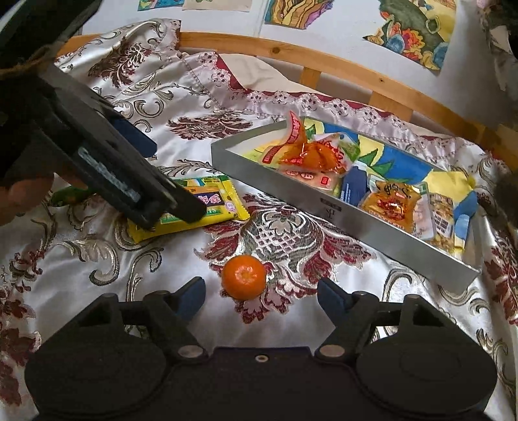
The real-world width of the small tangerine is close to 0.034 m.
